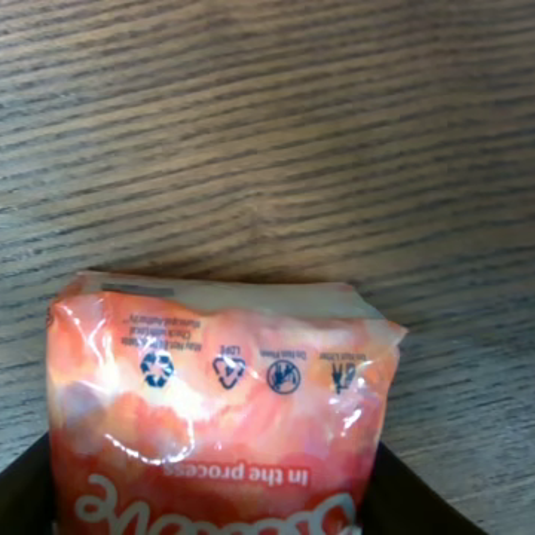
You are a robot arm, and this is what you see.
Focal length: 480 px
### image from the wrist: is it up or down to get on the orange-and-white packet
Should be up.

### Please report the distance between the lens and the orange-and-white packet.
Estimated at 66 mm.

